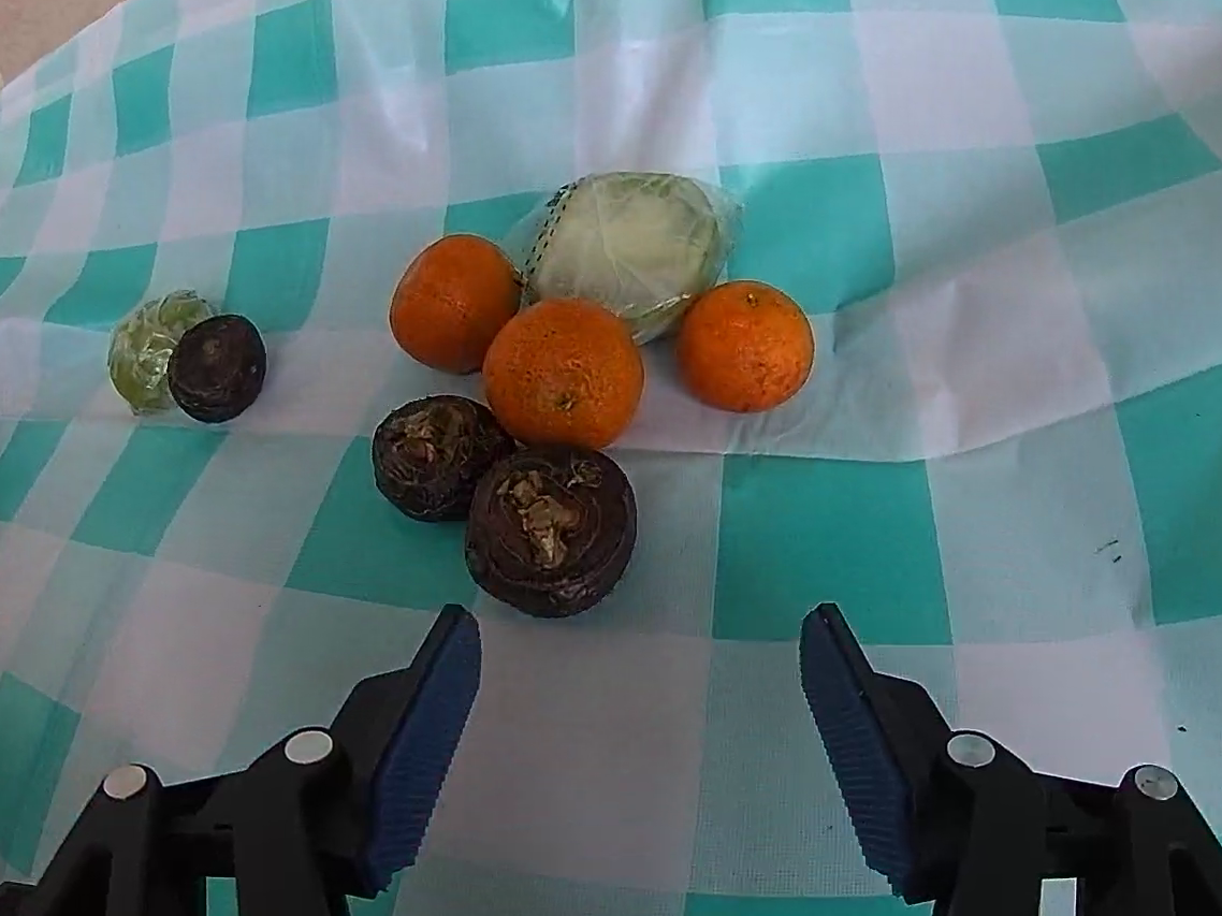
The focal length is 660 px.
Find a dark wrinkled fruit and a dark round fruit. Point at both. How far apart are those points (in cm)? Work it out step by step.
Dark wrinkled fruit: at (215, 376), depth ≈ 19.7 cm
Dark round fruit: at (555, 511), depth ≈ 14.1 cm
Difference in the image plane ≈ 13.7 cm
Depth difference = 19.7 − 14.1 = 5.6 cm
Distance = √(difference in the image plane² + depth difference²) = √(13.7² + 5.6²) = 14.8 cm
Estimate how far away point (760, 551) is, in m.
0.159
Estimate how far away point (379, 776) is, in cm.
7.1
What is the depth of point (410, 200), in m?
0.250
